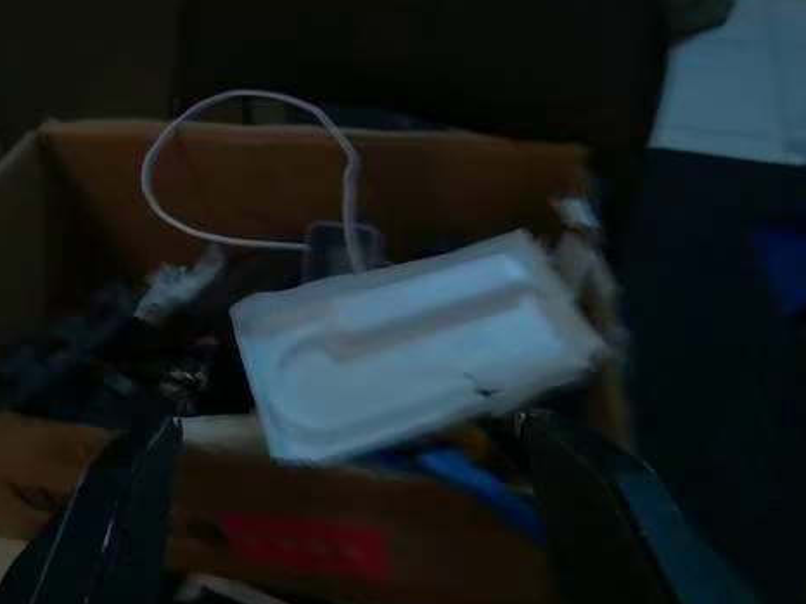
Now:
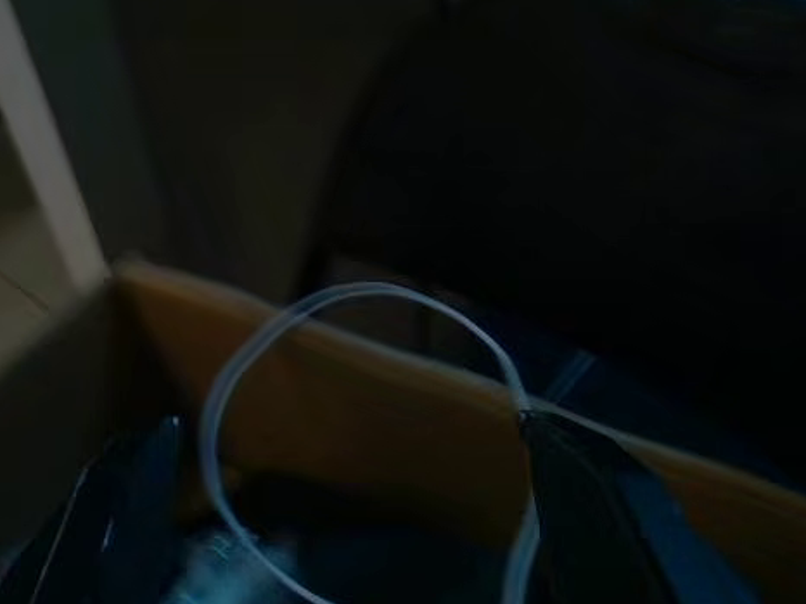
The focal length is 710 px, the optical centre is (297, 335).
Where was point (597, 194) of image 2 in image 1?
[355, 19]
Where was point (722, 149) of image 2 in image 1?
out of view
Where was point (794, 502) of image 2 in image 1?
[473, 137]
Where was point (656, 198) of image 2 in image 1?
[384, 13]
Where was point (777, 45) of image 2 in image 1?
out of view
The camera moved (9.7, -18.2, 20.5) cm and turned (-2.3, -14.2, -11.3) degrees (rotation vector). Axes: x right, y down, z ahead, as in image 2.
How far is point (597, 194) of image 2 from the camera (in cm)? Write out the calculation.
Match in image 1: (355, 19)
Lens distortion: small
Without the rotation = (355, 19) rotated by (2.3, 14.2, 11.3) degrees = (613, -1)
Disparity in y = -1 − 194 = -195 px
Pixels from centre = -1 − 335 = -336 px
Depth = (focal length × move down − pixels from centre × move ahead) / disparity = (710 × (-18.2) − (-336) × 20.5) / (-195) = (-12922 − (-6888)) / (-195) = -6034 / (-195) = 30.9 cm
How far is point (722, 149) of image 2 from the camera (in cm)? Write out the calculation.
Match in image 1: out of view, so can't triangulate
Estimated depth ≈ 28.1 cm
